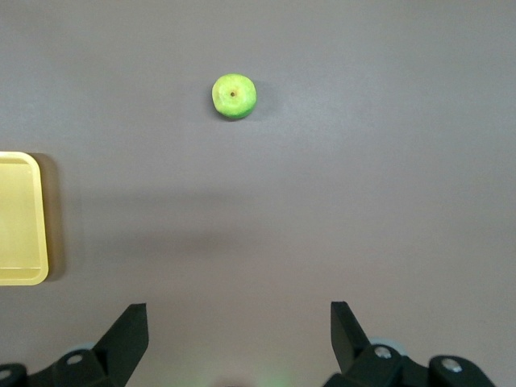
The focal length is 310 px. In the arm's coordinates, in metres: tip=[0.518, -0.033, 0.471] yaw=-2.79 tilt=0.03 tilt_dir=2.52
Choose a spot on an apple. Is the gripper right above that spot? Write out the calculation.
Apple: at (233, 96)
Spot straight below the gripper: (248, 191)
Error right in the image ≈ -0.023 m
Error up in the image ≈ 0.177 m
Image right, in the arm's axes = (cos(yaw), sin(yaw)) = (cos(-2.79), sin(-2.79)) = (-0.939, -0.344)
Image up, in the arm's axes = (-sin(yaw), cos(yaw)) = (0.344, -0.939)
Move = error right × image right + error up × image up = -0.023 × (-0.939, -0.344) + 0.177 × (0.344, -0.939) = (0.082, -0.158) m
Goal = tip + move = (0.518, -0.033) + (0.082, -0.158) = (0.600, -0.191) m
Distance to move = √(0.082² + (-0.158)²) = 0.178 m
Lined up (within 0.02 m)? 0.178 ≥ 0.02, so no
